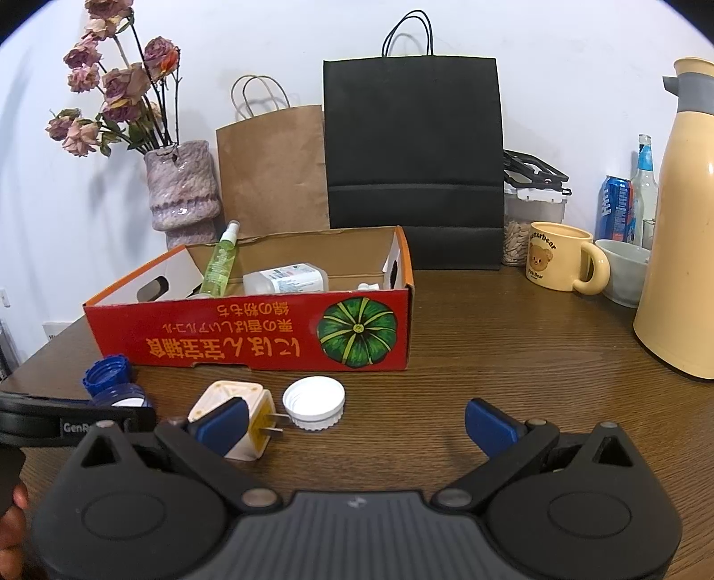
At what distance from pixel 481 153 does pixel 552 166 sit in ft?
0.686

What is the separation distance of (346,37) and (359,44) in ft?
0.097

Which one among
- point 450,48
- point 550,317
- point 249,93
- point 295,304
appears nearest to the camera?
point 295,304

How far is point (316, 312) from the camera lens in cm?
23.8

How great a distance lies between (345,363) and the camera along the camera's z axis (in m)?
0.259

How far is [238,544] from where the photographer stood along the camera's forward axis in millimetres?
41

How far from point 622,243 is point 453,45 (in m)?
0.430

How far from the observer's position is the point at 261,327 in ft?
0.813

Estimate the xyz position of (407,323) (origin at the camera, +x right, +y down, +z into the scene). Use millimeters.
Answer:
(35, 1, 239)

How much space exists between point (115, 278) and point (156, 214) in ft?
1.223

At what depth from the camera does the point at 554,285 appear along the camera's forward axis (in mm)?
386

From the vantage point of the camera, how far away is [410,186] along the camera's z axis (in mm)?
436

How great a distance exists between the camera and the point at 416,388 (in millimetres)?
241

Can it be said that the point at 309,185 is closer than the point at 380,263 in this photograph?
No

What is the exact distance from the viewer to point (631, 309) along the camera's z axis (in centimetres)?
32.5

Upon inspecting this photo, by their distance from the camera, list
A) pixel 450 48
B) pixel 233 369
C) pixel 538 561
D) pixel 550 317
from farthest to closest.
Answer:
pixel 450 48 > pixel 550 317 > pixel 233 369 > pixel 538 561

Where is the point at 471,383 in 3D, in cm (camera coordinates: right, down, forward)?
(8.5, 4.7, 24.0)

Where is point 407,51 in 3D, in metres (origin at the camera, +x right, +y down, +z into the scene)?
(0.083, -0.465, 0.424)

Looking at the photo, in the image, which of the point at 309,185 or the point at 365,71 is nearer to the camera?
the point at 365,71

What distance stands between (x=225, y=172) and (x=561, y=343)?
57.5cm

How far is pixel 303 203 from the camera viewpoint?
499 mm

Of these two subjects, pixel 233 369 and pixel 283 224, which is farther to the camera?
pixel 283 224

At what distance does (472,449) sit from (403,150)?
39.2cm
